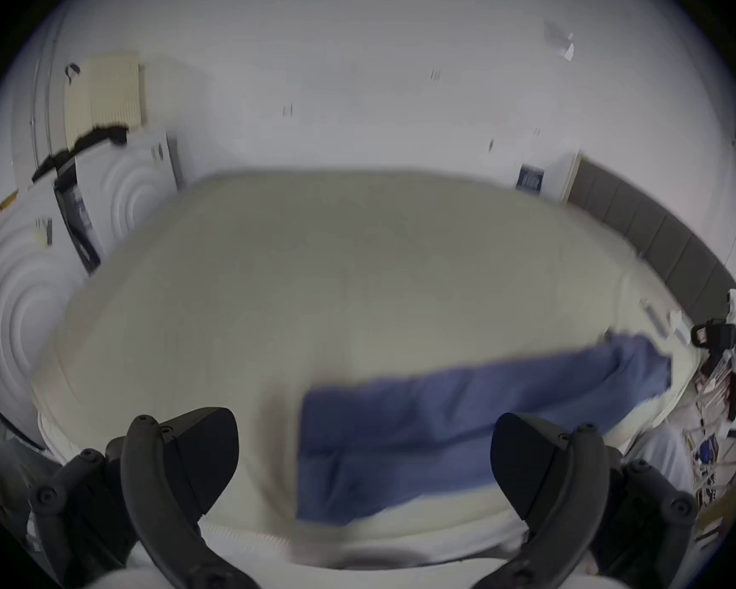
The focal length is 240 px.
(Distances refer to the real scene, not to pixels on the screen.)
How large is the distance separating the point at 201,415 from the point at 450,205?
0.739 meters

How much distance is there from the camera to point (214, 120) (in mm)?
794

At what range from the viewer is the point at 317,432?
0.203 meters

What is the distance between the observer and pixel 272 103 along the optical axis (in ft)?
2.631

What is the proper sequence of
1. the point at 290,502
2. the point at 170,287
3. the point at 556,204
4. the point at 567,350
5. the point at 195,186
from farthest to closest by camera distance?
the point at 556,204 → the point at 195,186 → the point at 170,287 → the point at 567,350 → the point at 290,502

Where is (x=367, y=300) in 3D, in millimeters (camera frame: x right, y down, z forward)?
(0, 8, 342)

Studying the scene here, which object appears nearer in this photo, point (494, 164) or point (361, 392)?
point (361, 392)

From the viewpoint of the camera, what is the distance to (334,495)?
0.160 meters

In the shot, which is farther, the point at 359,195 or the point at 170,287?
the point at 359,195

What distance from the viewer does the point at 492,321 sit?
0.326 metres

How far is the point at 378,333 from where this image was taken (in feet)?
0.989

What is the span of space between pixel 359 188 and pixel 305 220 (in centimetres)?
27.8

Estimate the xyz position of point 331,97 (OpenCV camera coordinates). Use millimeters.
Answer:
(-159, -864, 813)

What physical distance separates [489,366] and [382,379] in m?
0.137

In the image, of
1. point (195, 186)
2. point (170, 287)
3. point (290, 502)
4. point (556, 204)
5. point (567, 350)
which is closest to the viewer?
point (290, 502)

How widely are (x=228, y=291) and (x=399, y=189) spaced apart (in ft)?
2.037

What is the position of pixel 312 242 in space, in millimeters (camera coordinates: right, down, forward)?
(-107, -101, 450)

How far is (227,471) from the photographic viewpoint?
62 mm

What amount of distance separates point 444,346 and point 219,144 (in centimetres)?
129.7

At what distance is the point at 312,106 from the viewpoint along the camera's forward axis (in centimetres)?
83.3

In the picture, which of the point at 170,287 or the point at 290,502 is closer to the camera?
the point at 290,502

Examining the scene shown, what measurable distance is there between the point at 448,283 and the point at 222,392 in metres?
0.361

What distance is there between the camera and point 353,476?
6.91 inches
